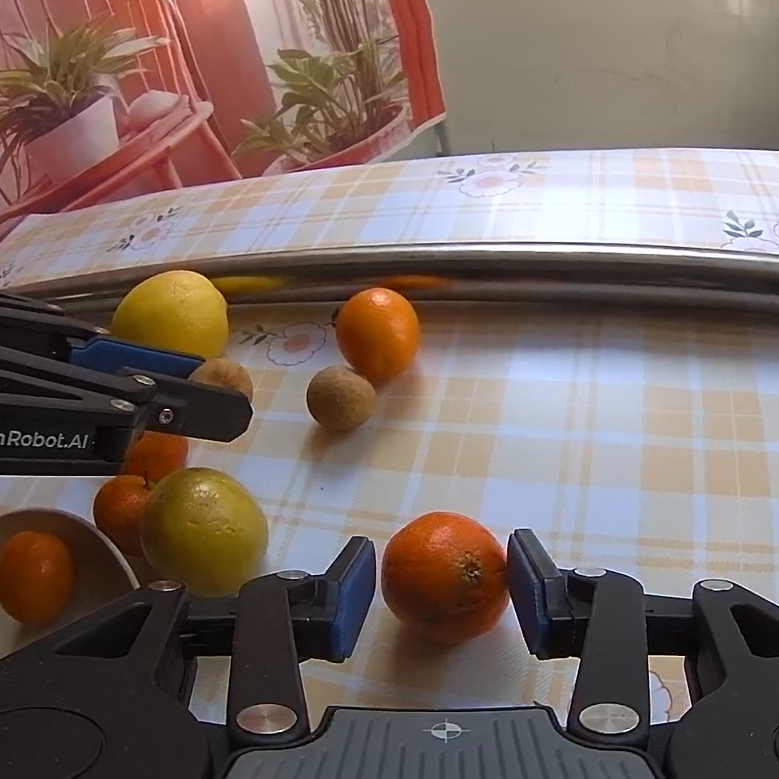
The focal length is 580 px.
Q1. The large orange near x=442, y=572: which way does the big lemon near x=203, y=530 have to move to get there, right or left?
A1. right

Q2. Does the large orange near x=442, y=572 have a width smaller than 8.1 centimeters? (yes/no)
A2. yes

